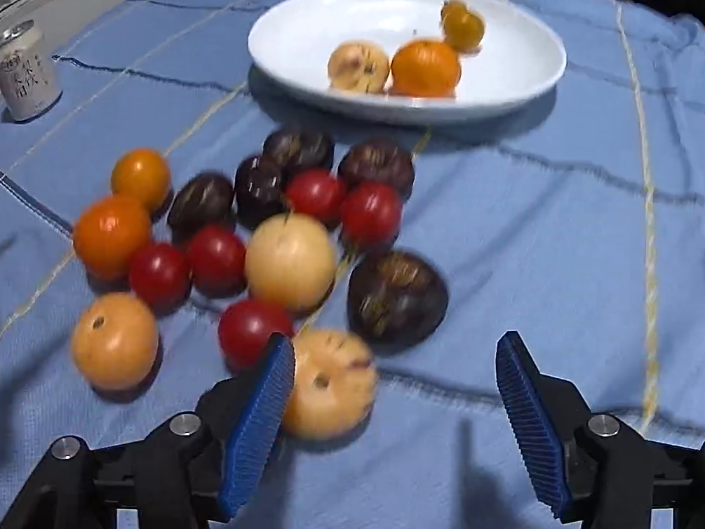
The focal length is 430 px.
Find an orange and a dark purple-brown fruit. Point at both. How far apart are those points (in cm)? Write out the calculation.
Orange: pixel (115, 226), depth: about 17.4 cm
Dark purple-brown fruit: pixel (395, 296), depth: about 17.2 cm
Difference in the image plane: about 13.7 cm
Depth difference = 17.4 - 17.2 = 0.2 cm
Total distance = sqrt(difference in the image plane^2 + depth difference^2) = sqrt(13.7^2 + 0.2^2) = 13.7 cm
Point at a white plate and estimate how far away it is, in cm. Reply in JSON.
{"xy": [520, 62], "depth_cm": 33.3}
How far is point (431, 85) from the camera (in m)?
0.266
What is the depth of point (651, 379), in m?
0.159
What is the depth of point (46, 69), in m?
0.292
